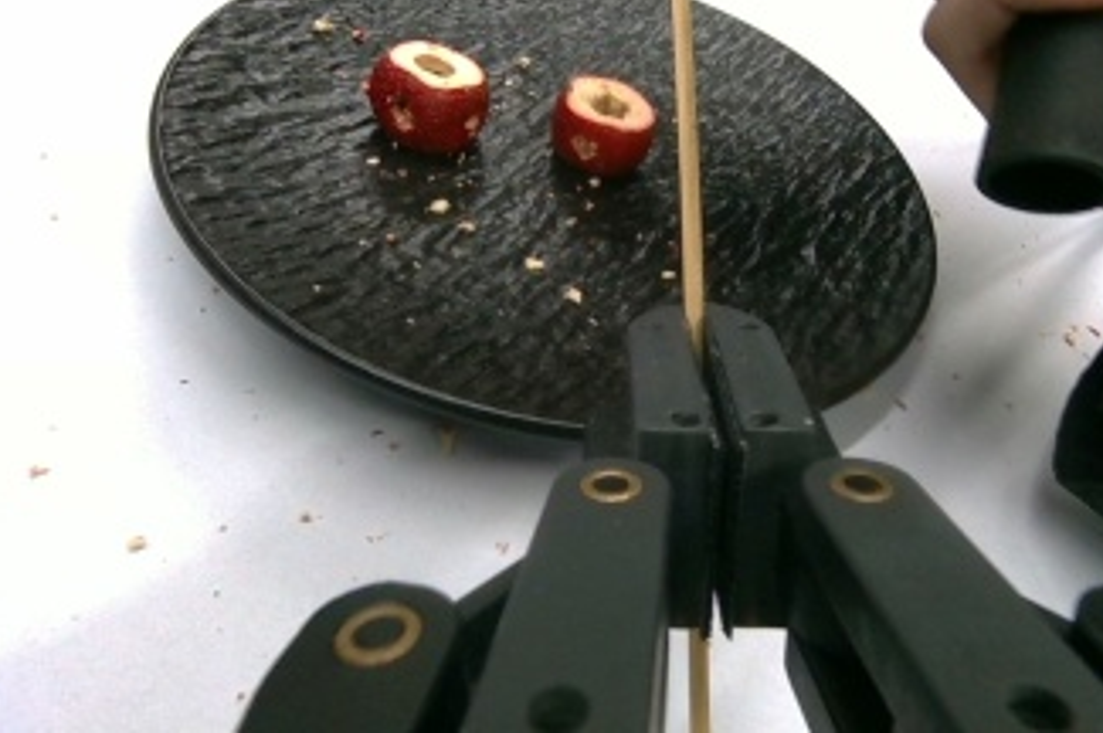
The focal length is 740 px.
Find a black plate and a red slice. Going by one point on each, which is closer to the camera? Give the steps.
Black plate: pixel (408, 296), depth ≈ 15.8 cm
Red slice: pixel (425, 79), depth ≈ 18.6 cm
Depths: 15.8 < 18.6
Closer: black plate
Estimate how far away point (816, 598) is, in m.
0.069
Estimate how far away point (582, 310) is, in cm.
17.2
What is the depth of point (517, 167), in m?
0.206
